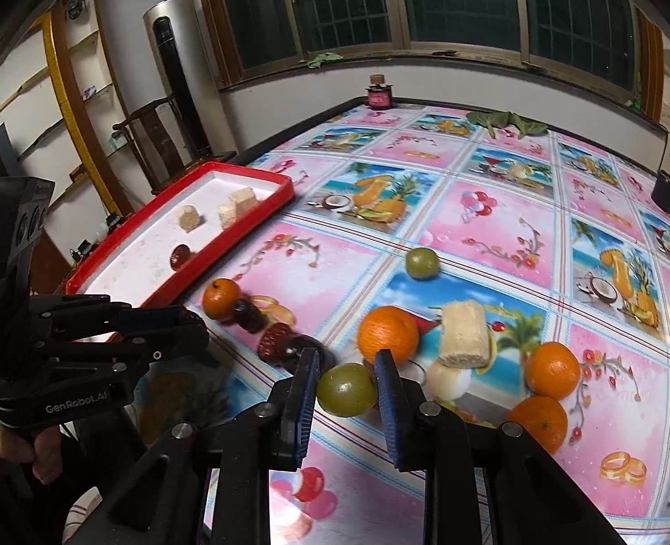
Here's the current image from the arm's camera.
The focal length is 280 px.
1. From where this photo was taken, how far away is the green grape @ column 346, row 390, in centimetres? Answer in JSON.
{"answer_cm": 10.9}
2. What's the as-the-crow-flies distance from pixel column 304, row 170 to the green grape @ column 346, row 390, in centimetres? Answer in JSON.
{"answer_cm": 33.7}
3. the depth at pixel column 348, row 481, in centimetres? Answer in JSON.
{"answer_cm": 11.5}
4. Need depth of pixel column 519, row 372 from the camera. I need it in centimetres. Answer in JSON.
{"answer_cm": 13.7}
5. Find the distance between pixel column 348, row 481 and pixel column 519, row 372. I need it in centimetres. Answer in JSON.
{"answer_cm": 12.1}
6. Find the real distance, not the image one, between pixel column 493, row 213 and pixel column 136, row 233. I need it in centimetres. Answer in JSON.
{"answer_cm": 46.2}
7. What is the depth value of pixel column 250, row 419, in centimetres? Answer in JSON.
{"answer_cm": 7.2}
8. How distant is pixel column 389, row 209 from pixel column 250, row 419, in centimetres? Answer in JSON.
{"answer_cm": 24.3}
